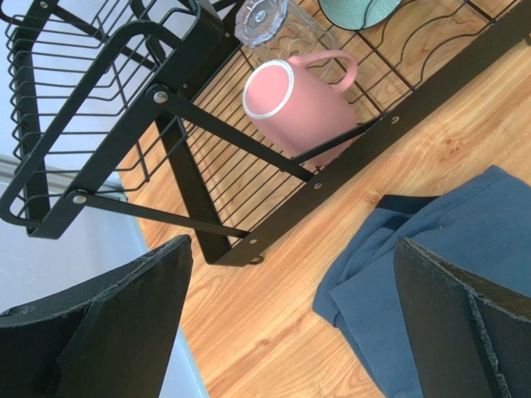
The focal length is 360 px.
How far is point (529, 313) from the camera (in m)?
0.073
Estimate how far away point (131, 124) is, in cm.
22.0
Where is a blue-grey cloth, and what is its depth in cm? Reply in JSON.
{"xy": [492, 227], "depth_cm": 28.2}
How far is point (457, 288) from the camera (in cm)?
9.1
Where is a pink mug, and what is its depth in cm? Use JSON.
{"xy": [295, 105], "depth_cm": 31.6}
